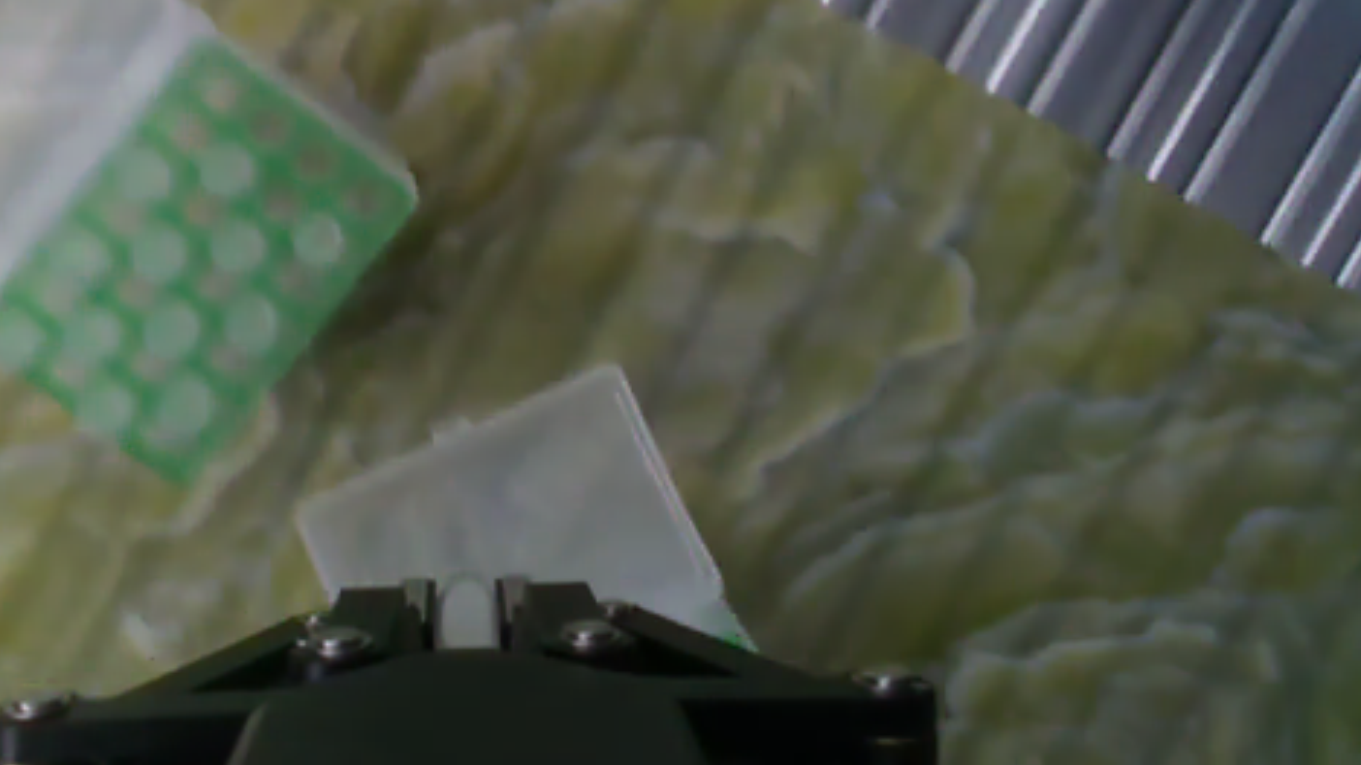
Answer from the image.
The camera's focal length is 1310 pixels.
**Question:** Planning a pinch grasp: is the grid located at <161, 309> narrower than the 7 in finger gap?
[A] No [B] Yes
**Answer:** [B]

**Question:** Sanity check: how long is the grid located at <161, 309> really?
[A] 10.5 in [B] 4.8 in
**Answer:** [B]

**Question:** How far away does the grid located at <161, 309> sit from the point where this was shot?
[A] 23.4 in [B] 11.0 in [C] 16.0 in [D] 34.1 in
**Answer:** [C]

